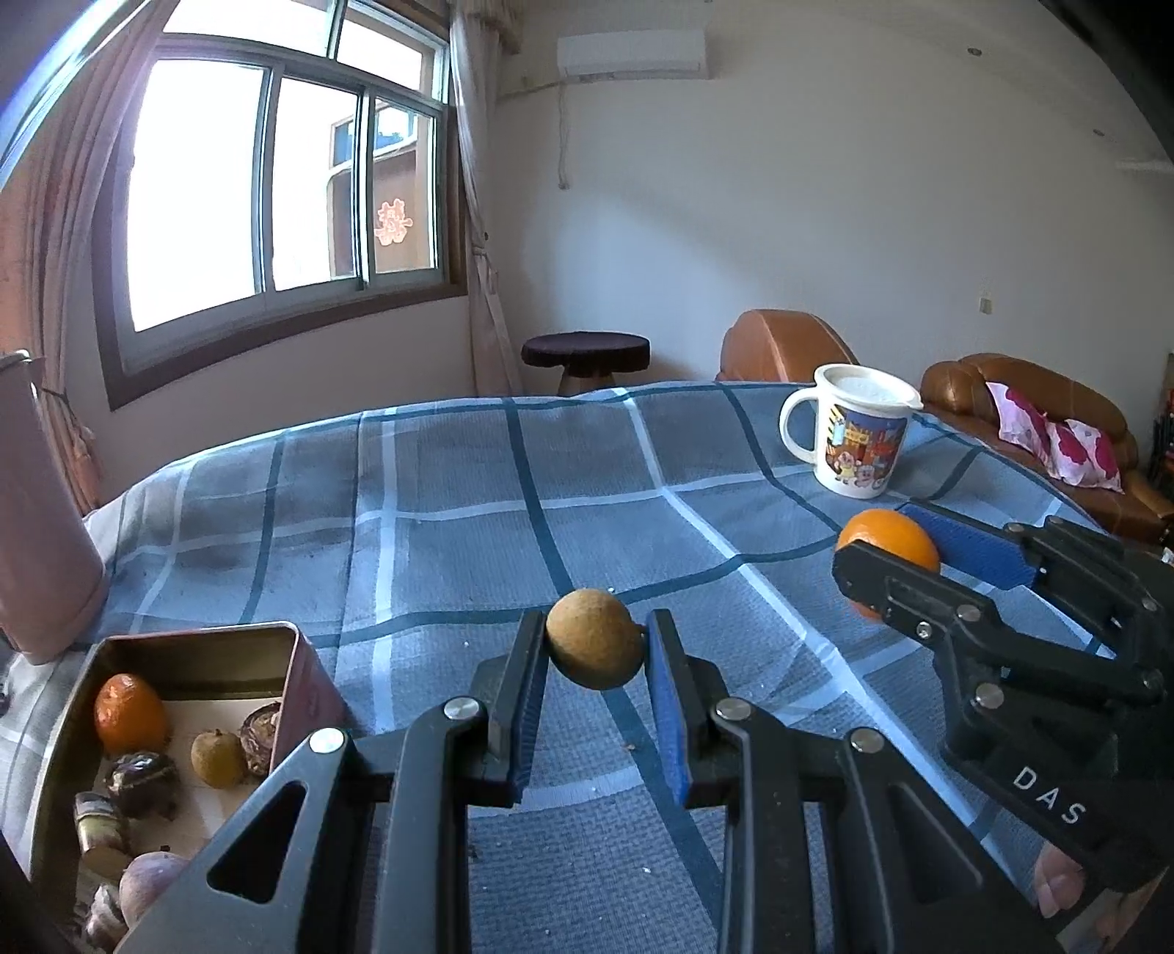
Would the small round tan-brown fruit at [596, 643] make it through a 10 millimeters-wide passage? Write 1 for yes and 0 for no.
0
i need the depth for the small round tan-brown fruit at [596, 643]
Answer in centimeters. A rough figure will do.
Its depth is about 10 centimeters.
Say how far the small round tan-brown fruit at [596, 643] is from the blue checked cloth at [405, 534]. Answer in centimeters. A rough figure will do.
22 centimeters
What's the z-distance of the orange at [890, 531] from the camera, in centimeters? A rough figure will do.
12 centimeters or so.
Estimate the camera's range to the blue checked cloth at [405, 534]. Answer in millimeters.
Its depth is about 283 millimeters.
